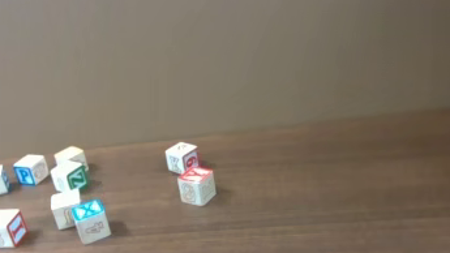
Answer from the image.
<question>If the camera image were flipped horizontally, on which side of the pale cube @ (63, 200) would the horse cube @ (197, 181) appear, right or left?</question>
<answer>left</answer>
<question>Would a gripper nudging the pale cube @ (63, 200) straight to the image's vertical midline push it left or right?</question>
<answer>right</answer>
